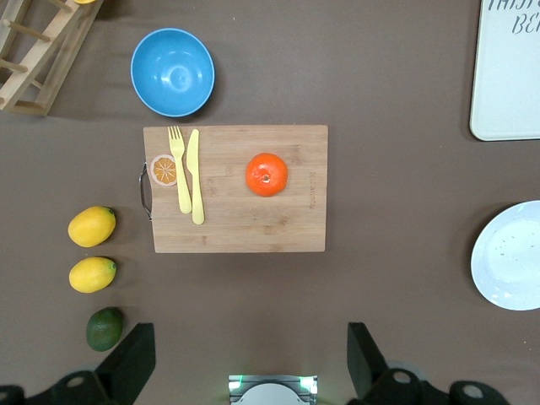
Looking at this photo, what's the depth of the yellow knife @ (191, 159)? Use a full sentence. The z-distance from the camera to the yellow knife @ (191, 159) is 59.1 centimetres.
Planning a pinch grasp on the orange @ (267, 172): how wide is it? Use a full sentence. Side to side, the width of the orange @ (267, 172) is about 7.0 centimetres.
How far off is the white plate @ (504, 261) from whoever took this picture? Use a full sentence. Relative to the camera, the white plate @ (504, 261) sits at a depth of 65.3 centimetres.
What's the z-distance of the dark green lime @ (105, 324) from the camera? Use a full sentence. The estimated depth of the dark green lime @ (105, 324) from the camera is 62.6 centimetres.
